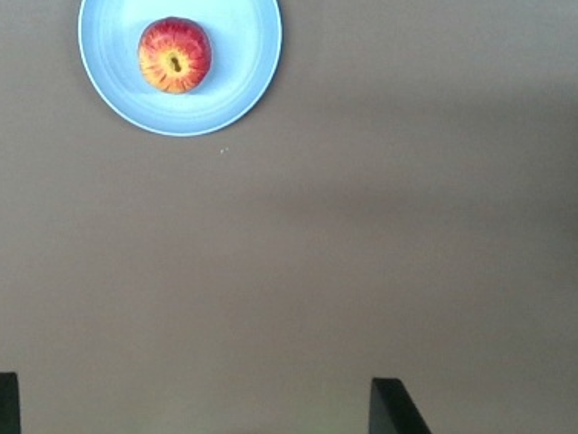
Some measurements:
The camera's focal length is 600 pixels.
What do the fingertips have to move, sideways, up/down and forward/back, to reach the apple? Left by 0.044 m, up by 0.155 m, forward by 0.398 m
